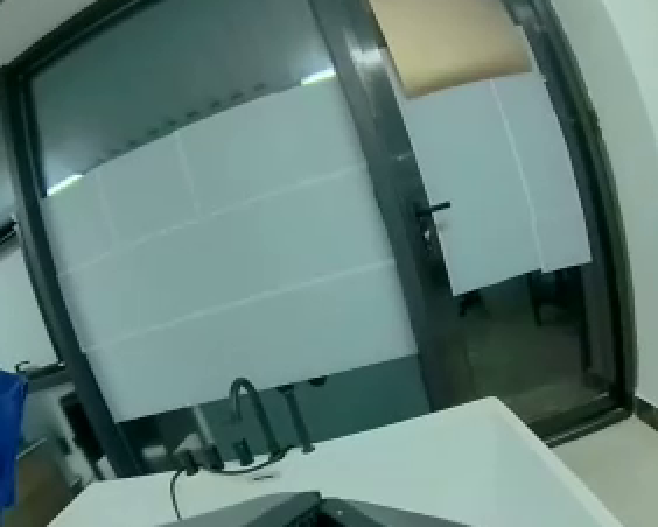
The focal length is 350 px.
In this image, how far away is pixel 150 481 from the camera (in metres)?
0.96

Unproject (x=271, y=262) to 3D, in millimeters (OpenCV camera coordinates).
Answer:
(-225, -7, 1388)

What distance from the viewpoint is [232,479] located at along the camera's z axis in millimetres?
909

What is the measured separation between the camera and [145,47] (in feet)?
4.59

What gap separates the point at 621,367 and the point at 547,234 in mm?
706

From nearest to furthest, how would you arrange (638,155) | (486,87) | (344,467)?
(344,467), (638,155), (486,87)

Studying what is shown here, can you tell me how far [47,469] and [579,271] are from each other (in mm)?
2327

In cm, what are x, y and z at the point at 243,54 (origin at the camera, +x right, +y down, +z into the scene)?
(-34.3, -86.4, 137.0)

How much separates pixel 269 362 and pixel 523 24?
1.77 m

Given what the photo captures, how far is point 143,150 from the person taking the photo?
1.41m

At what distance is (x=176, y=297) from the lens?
1.42 m

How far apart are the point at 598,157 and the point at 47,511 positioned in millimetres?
2580

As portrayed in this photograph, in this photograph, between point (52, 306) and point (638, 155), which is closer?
point (638, 155)

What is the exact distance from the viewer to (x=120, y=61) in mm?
1408

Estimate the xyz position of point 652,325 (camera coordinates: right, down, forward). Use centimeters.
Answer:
(128.1, 18.8, 108.6)

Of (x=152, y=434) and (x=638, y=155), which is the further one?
(x=152, y=434)

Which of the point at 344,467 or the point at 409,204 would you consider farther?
the point at 409,204

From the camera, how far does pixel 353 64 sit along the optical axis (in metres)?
1.29

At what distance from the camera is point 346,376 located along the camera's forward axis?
1.39m

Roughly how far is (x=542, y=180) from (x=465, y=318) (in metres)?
0.63

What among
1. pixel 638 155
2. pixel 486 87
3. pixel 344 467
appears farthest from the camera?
pixel 486 87

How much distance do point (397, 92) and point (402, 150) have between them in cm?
23.1

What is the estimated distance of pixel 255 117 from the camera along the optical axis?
54.07 inches
